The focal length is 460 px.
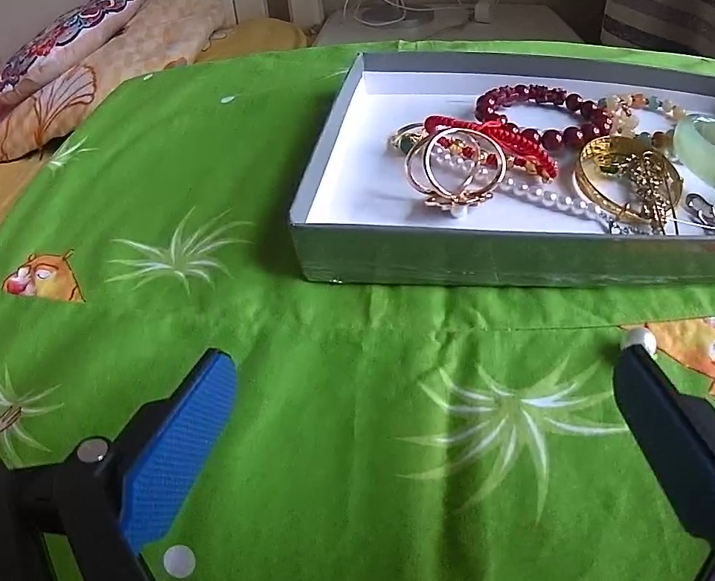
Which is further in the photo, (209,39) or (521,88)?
(209,39)

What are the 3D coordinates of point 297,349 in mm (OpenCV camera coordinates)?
(-23, 22, 170)

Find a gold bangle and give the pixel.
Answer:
(628, 175)

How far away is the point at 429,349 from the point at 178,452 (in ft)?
0.33

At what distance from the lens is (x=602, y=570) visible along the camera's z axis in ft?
0.34

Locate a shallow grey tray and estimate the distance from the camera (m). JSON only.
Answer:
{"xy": [576, 256], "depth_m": 0.155}

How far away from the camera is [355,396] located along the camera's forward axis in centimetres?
15.5

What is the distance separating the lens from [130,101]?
0.34 m

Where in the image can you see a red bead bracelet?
[539,103]

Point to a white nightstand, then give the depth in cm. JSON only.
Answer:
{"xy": [449, 21], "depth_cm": 77.2}

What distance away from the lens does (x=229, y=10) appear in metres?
0.88

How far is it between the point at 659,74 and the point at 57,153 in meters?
0.46

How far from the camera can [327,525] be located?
128mm

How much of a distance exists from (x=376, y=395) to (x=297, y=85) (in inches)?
9.70

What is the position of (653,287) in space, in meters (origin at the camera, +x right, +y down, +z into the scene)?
(0.123, 0.002, 0.164)

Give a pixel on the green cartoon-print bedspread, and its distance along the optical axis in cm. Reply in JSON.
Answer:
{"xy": [427, 515], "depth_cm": 12.6}

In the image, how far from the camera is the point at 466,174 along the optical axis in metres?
0.22

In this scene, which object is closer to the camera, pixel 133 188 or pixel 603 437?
pixel 603 437

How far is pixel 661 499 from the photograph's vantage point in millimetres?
113

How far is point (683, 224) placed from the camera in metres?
0.18

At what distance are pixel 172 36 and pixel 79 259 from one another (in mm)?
727

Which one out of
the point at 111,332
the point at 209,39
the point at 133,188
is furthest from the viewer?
the point at 209,39
